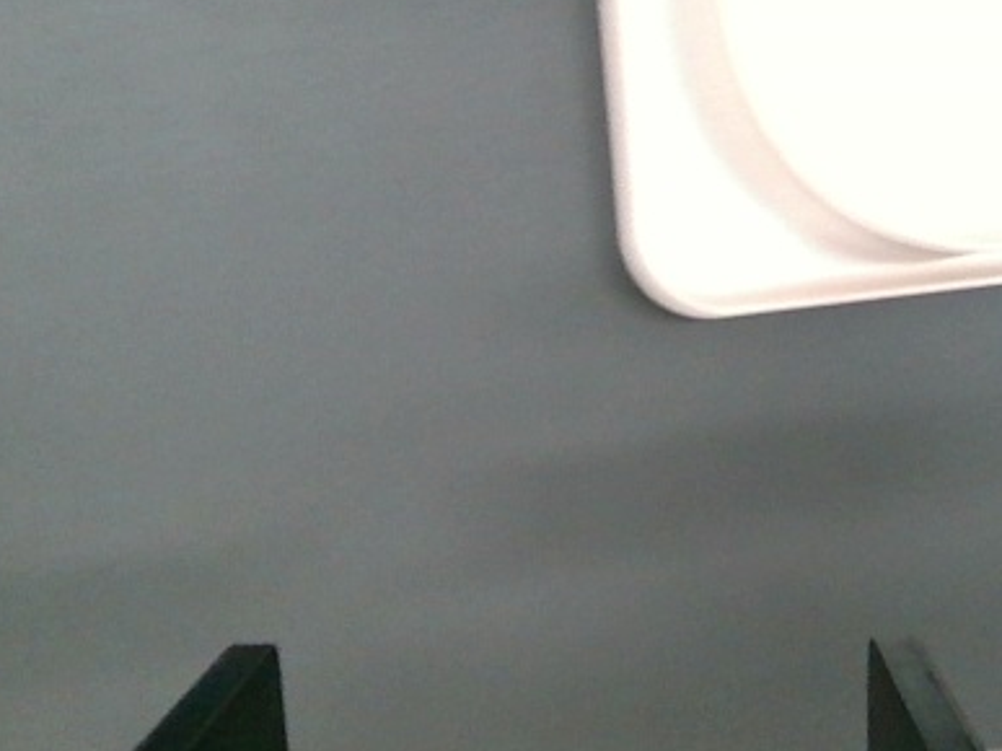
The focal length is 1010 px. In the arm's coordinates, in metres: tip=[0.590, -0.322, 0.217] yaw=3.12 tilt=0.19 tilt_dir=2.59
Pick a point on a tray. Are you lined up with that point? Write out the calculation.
Tray: pixel (661, 32)
Where the gripper would land: (517, 385)
Error right in the picture ≈ 0.057 m
Error up in the picture ≈ 0.129 m
Picture right, in the arm's axes = (cos(yaw), sin(yaw)) = (cos(3.12), sin(3.12)) = (-1.000, 0.022)
Picture up, in the arm's axes = (-sin(yaw), cos(yaw)) = (-0.022, -1.000)
Move = error right * picture right + error up * picture up = 0.057 * (-1.000, 0.022) + 0.129 * (-0.022, -1.000) = (-0.060, -0.128) m
Goal = tip + move = (0.590, -0.322) + (-0.060, -0.128) = (0.530, -0.450) m
Length of the move = sqrt((-0.060)^2 + (-0.128)^2) = 0.141 m
Lined up (within 0.02 m)? 0.141 >= 0.02, so no
